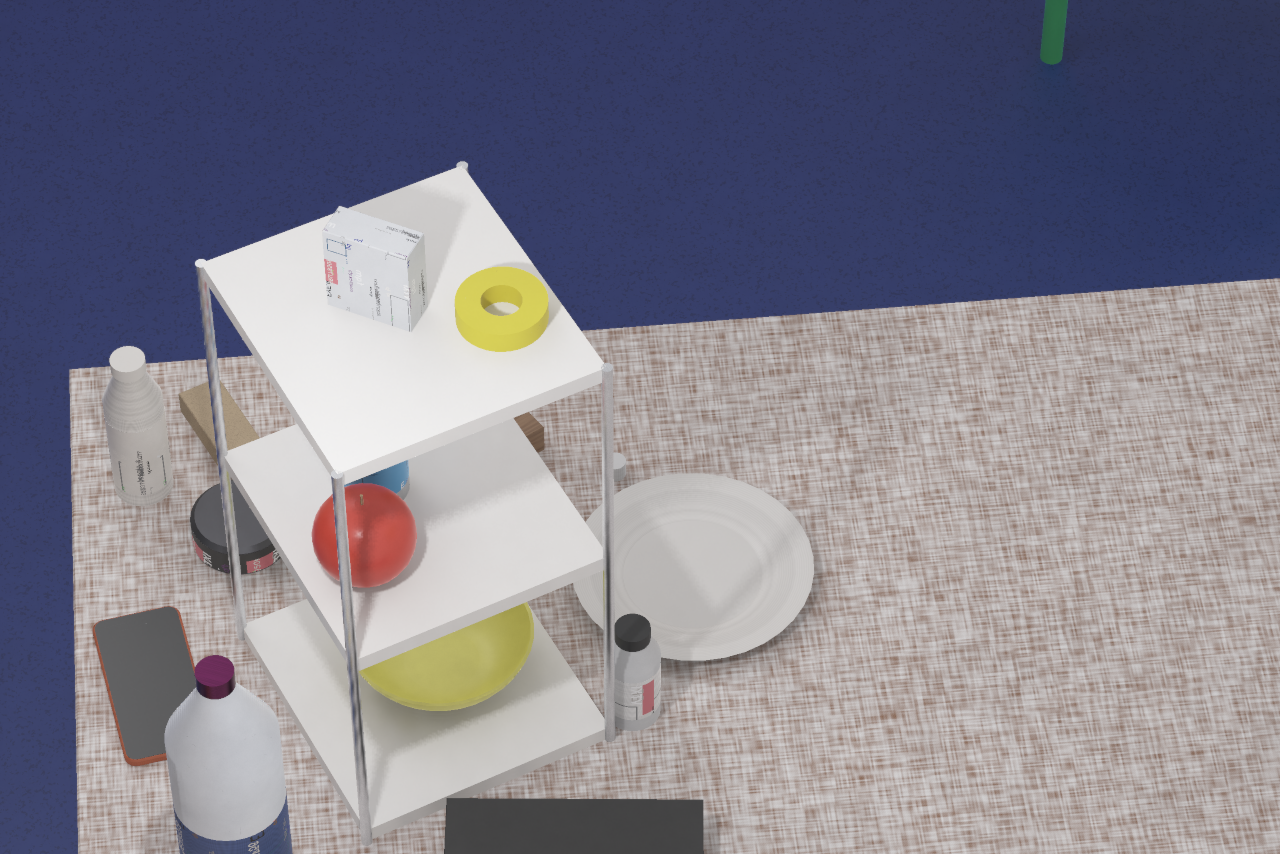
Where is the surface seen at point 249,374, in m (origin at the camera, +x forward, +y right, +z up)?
(3.779, -0.350, 0.047)

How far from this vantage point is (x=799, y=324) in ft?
12.532

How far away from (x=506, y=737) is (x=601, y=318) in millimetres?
1615

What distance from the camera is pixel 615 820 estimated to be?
3.409 metres

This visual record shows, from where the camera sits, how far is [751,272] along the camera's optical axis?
510.8cm

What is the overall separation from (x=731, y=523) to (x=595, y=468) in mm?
137

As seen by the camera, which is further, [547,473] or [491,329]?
[547,473]

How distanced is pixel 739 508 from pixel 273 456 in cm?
46.4

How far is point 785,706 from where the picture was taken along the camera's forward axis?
3531 mm

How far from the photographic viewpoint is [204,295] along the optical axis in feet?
10.687

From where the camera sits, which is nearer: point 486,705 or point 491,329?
point 491,329

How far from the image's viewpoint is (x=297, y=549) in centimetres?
333.6

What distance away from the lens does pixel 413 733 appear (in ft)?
11.462

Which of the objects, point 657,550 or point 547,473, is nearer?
point 547,473

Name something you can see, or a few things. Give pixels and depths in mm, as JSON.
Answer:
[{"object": "bottle", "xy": [226, 768], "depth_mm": 3188}]

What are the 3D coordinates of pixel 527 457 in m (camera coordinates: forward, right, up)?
(3.400, -0.091, -0.025)

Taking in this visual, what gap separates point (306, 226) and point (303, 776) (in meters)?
0.496

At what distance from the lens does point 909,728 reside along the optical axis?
3516 millimetres
